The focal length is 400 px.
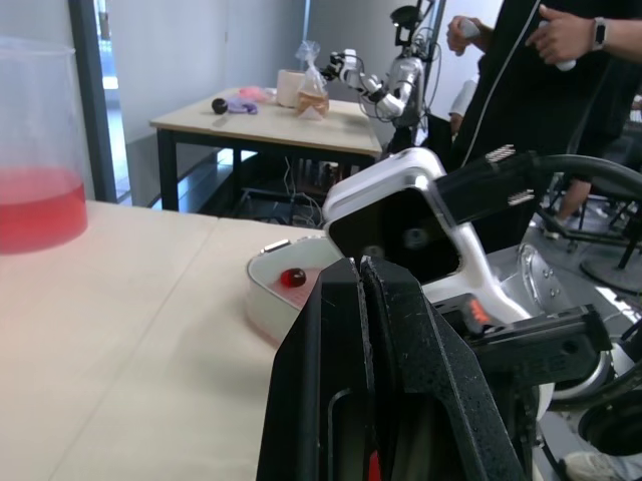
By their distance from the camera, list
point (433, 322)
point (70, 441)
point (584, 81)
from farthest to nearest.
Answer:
point (584, 81) → point (70, 441) → point (433, 322)

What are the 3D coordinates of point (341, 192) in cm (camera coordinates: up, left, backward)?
(1.9, -0.6, -15.4)

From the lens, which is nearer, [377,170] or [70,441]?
[377,170]

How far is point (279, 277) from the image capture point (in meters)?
0.496

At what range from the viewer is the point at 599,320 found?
0.119 m

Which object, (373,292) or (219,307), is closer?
(373,292)

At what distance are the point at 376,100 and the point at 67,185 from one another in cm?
98.8

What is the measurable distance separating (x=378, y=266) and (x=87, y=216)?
0.712 meters

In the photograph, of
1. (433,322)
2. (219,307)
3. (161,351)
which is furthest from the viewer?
(219,307)

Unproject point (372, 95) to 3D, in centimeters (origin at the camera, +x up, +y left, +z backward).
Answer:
(47.1, -15.1, -128.7)

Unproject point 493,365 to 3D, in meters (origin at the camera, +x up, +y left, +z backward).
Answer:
(-0.040, -0.054, -0.128)

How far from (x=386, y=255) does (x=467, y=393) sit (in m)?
0.093

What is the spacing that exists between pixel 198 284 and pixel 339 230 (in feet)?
1.346

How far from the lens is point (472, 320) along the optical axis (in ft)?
0.462

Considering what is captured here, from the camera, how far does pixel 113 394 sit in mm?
355

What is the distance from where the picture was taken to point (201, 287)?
514 mm

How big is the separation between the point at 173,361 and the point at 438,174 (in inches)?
13.84

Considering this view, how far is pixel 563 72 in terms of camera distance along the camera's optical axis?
897 millimetres

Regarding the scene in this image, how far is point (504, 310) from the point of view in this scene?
0.151m

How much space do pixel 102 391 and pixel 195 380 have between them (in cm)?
8.0

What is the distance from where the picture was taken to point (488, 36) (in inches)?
39.77

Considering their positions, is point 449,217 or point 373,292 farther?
point 449,217

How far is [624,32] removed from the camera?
81.7cm
